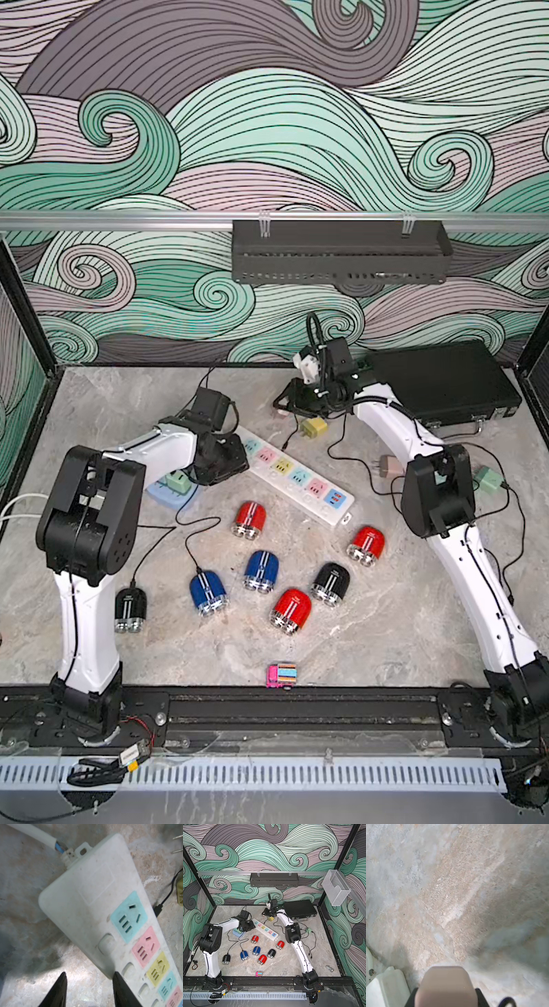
Prompt: Can you tell if the pink plug adapter seen at [444, 979] is closer to the camera than the spot at pixel [371, 971]? True or false?
Response: true

Prompt: Which is at a greater distance from the camera, the spot at pixel [455, 942] or the spot at pixel [449, 984]?
Response: the spot at pixel [455, 942]

Prompt: How far is the spot at pixel [404, 868] from me, looking through this camera? Report lengths in meters.
Response: 0.192 metres

Prompt: Need depth of the spot at pixel [529, 917] from the camera. Report lengths in meters.
Response: 0.118 metres

Prompt: Give me the range from the camera to the spot at pixel [461, 866]. Report lengths in meters.
Response: 0.148 metres

Prompt: What is the depth value of the spot at pixel [464, 955]? Report lengths in meters.
Response: 0.143 metres

Prompt: Kindly provide the distance between the spot at pixel [371, 971] and the pink plug adapter seen at [444, 979]. Report lengths in meters.
Response: 0.169 metres

